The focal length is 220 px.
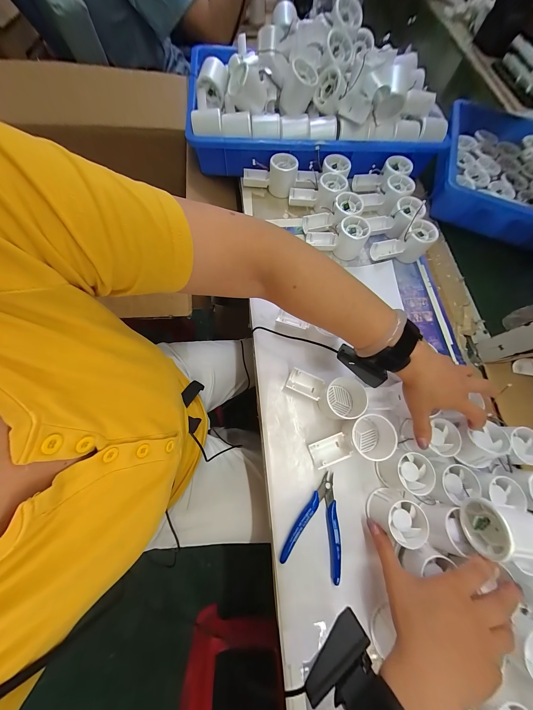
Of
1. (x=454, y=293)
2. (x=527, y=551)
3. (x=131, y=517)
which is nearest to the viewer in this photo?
(x=131, y=517)

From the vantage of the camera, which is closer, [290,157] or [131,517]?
[131,517]

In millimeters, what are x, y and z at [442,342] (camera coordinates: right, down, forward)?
(327, -24, 418)

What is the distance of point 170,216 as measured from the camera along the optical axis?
0.164 m

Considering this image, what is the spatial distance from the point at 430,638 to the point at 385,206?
65.5cm

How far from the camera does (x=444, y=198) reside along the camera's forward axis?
0.471 metres

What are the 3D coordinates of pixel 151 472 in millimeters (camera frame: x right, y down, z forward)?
(-114, 117, 224)

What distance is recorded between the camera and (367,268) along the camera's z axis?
1.524 feet

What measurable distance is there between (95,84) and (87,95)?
0.075 m

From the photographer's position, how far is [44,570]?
0.140 metres

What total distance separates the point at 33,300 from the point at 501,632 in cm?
50.2

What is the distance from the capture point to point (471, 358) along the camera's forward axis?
1.357 feet

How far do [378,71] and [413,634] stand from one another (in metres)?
0.858

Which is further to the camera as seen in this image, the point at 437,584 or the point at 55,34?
the point at 55,34

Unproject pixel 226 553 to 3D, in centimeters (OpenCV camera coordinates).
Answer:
(-15.8, 79.3, 89.7)

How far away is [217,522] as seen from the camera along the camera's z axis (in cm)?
41.5

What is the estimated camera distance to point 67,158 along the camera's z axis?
5.20 inches

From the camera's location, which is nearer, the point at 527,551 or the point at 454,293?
the point at 527,551

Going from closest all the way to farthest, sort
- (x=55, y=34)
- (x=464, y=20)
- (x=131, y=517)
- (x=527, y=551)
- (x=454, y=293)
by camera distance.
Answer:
(x=131, y=517), (x=527, y=551), (x=454, y=293), (x=55, y=34), (x=464, y=20)

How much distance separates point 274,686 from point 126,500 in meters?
0.860

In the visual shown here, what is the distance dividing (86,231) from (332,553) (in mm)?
422

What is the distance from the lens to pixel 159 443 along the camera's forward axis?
23.6 cm

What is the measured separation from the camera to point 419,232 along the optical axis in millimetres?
437
